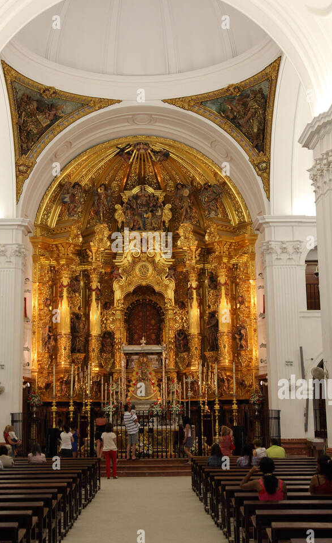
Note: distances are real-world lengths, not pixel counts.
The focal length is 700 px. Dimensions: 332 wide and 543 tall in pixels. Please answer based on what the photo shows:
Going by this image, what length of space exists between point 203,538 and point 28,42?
1634 cm

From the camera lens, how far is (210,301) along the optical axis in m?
26.2

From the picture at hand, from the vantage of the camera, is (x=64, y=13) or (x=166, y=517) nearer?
(x=166, y=517)

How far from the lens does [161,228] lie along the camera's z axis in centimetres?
2688

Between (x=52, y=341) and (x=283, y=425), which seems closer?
(x=283, y=425)

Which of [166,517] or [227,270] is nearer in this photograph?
[166,517]

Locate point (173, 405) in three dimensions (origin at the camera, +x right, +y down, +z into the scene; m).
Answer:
(0.21, 4.09, 21.45)

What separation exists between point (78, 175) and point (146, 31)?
229 inches

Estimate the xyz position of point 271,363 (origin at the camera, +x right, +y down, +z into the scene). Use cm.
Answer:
(318, 277, 2144)

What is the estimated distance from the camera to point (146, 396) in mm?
25051

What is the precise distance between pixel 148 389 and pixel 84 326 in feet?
11.1

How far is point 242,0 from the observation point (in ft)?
52.7

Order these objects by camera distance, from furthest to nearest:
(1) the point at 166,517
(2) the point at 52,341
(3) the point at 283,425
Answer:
(2) the point at 52,341, (3) the point at 283,425, (1) the point at 166,517

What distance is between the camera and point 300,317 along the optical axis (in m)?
21.5

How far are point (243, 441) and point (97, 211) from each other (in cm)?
1058

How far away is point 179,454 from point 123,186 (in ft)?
35.9

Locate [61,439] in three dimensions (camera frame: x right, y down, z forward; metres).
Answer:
(-2.47, 3.97, 16.62)

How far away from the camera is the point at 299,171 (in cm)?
2217

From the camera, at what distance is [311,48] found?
1522cm

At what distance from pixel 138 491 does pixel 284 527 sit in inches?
367

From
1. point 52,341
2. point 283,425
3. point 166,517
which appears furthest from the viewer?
point 52,341

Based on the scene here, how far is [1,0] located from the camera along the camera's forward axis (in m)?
15.1

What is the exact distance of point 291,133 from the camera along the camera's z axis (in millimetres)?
21777
